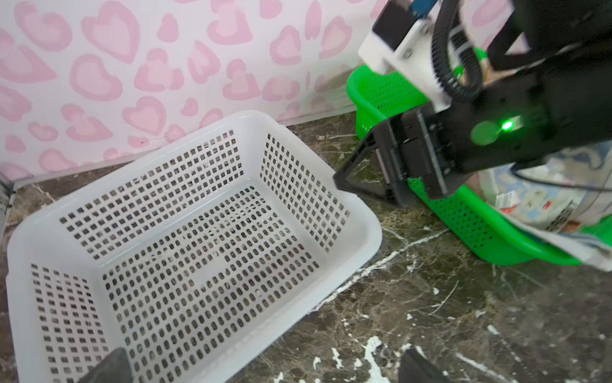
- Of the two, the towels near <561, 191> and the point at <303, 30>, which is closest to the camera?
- The towels near <561, 191>
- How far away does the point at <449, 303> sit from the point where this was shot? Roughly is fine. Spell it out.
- Thirty-eight centimetres
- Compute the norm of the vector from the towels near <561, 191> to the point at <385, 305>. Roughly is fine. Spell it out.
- Twenty-six centimetres
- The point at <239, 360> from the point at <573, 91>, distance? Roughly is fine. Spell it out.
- Twenty-eight centimetres
